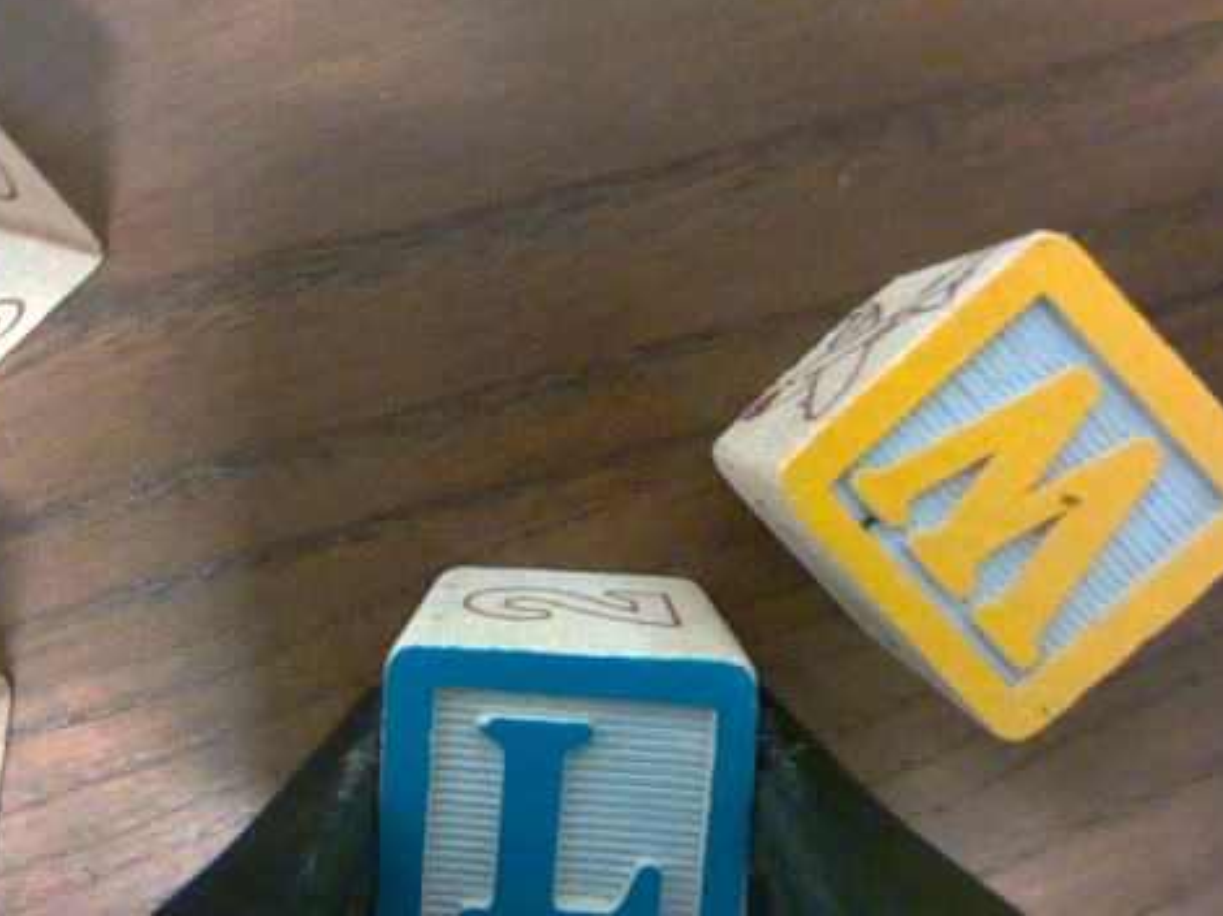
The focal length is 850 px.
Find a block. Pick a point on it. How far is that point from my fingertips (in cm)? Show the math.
Where the fingertips would meet: pixel (536, 753), depth ≈ 9.5 cm
Block: pixel (573, 698), depth ≈ 7.1 cm
Ahead = object depth − fingertip depth = 7.1 − 9.5 = -2.4 cm
Right of the fingertips ≈ 0.3 cm
Down from the fingertips ≈ -1.3 cm
Total distance = √(ahead² + right² + down²) = √((-2.4)² + 0.3² + (-1.3)²) = 2.7 cm
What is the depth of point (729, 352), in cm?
9.7
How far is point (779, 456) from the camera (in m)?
0.07
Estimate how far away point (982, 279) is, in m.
0.07
